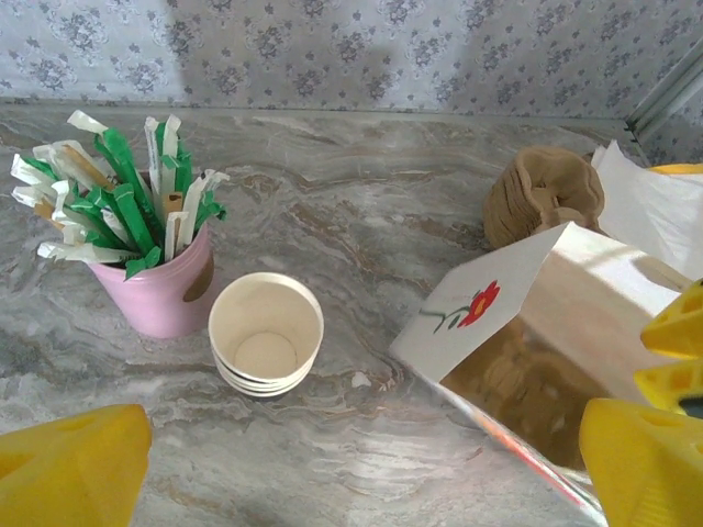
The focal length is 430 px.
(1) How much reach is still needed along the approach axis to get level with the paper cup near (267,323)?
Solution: 284 millimetres
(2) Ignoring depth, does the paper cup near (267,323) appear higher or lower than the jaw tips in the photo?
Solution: higher
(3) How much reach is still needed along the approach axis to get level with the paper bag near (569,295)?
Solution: 205 millimetres
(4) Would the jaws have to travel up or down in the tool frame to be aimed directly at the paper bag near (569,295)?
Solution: down
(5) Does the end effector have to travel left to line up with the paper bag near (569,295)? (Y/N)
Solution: N
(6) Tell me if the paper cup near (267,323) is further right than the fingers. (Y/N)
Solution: N
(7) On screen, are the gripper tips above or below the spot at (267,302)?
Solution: below
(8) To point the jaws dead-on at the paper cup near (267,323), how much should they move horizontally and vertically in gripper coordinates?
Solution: 91 millimetres to the left, 161 millimetres down
